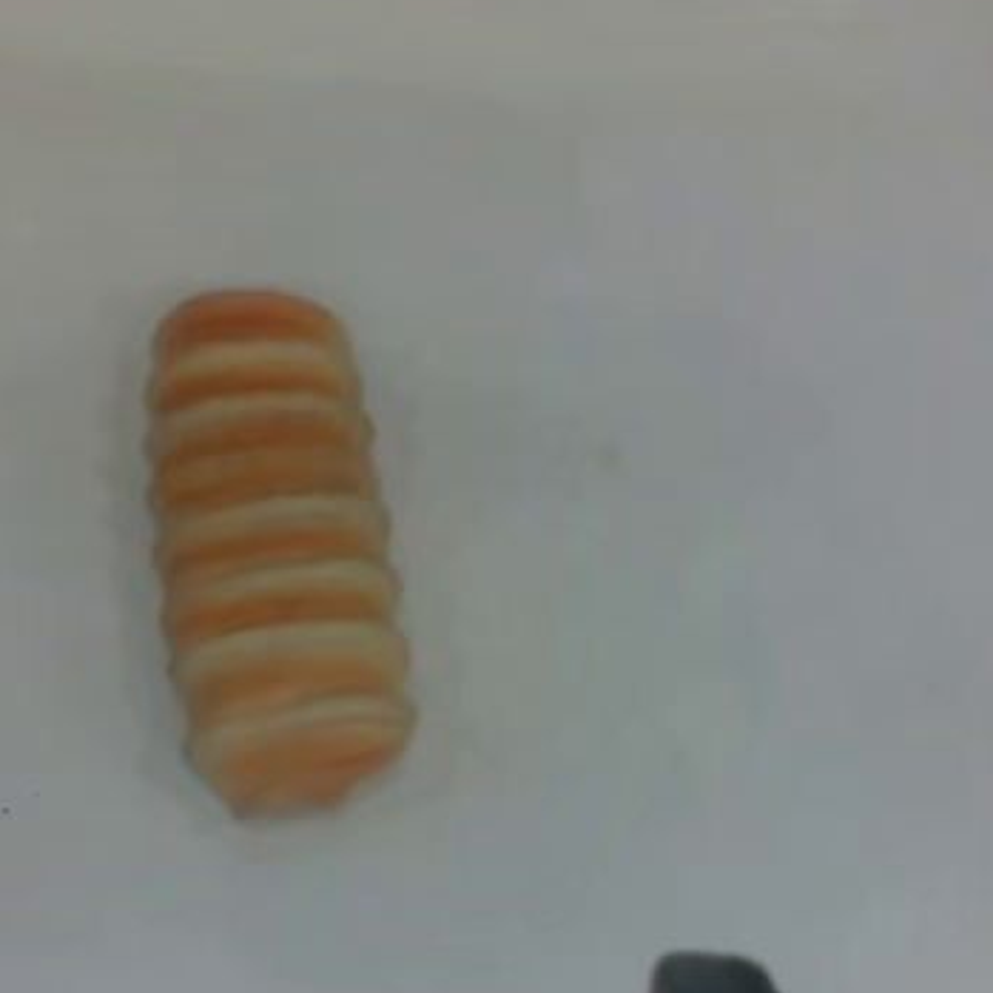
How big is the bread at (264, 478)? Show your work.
Physical size ≈ 14.2 cm
Endpoints: (240, 291), (308, 808)
Size in pixels = √((308 - 240)² + (808 - 291)²) = 521 px
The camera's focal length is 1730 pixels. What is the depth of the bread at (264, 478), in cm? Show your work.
Distance from the camera = focal length · physical size / size in pixels = 1730 · 14.2 / 521 = 47.2 cm
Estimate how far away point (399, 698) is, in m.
0.442
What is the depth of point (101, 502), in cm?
48.6
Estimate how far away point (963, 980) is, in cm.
46.4
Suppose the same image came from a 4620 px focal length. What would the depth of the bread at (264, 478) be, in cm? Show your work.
Distance from the camera = focal length · physical size / size in pixels = 4620 · 14.2 / 521 = 125.9 cm
